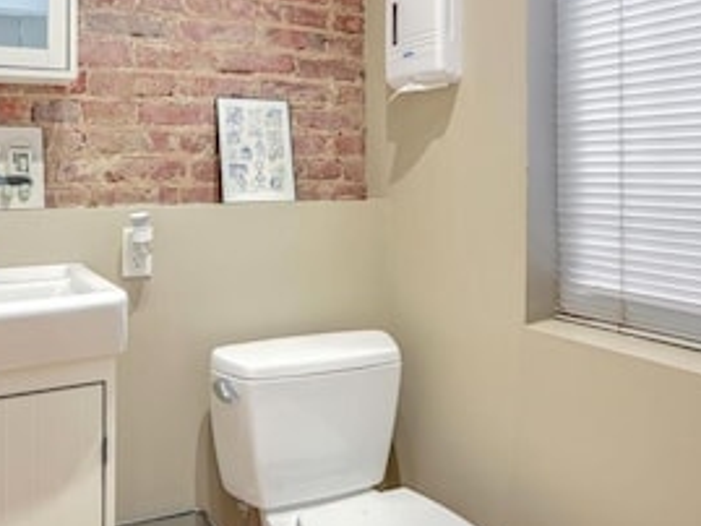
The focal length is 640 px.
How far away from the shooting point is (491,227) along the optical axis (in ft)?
5.34

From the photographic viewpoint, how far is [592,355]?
1.45 meters

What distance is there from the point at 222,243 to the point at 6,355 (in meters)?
0.74

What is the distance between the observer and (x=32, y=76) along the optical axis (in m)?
1.40

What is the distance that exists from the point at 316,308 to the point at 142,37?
91 centimetres

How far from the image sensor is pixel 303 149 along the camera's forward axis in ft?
6.28

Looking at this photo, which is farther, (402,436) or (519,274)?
(402,436)

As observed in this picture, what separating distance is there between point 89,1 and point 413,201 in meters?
1.05

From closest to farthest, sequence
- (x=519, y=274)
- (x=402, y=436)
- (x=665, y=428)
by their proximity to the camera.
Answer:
(x=665, y=428) → (x=519, y=274) → (x=402, y=436)

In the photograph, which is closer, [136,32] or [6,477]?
[6,477]

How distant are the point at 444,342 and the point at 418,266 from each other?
221mm

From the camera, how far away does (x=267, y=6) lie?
179 centimetres

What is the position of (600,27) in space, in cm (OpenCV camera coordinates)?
(54, -53, 145)

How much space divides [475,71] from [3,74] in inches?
45.5

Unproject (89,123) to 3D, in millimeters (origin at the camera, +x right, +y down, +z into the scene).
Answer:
(-686, -366, 1547)

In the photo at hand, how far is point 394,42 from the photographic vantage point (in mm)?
1764

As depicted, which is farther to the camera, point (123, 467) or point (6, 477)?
point (123, 467)

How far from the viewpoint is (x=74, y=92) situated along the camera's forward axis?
1.51 meters

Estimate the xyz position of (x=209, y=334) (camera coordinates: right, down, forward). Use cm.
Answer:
(-40, 18, 173)

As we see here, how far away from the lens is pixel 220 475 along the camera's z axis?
5.82 ft

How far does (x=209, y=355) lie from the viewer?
1.73 metres

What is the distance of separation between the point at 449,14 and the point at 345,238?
2.30ft

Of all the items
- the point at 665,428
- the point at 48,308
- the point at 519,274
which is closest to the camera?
the point at 48,308
